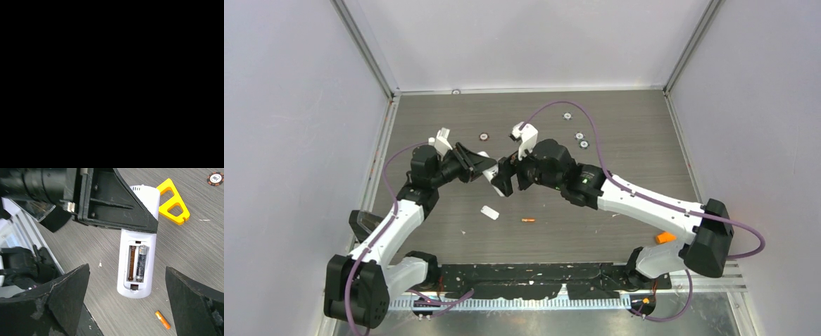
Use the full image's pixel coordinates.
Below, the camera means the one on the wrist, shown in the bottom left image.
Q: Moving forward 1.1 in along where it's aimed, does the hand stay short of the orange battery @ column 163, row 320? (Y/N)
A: N.
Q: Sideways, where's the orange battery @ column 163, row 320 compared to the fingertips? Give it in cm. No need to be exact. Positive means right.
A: +8
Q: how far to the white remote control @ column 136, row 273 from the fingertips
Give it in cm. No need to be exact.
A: 4
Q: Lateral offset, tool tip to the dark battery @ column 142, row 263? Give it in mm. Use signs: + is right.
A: +18
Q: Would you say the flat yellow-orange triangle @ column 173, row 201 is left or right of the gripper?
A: right
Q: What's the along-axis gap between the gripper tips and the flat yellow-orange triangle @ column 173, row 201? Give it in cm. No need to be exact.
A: 26
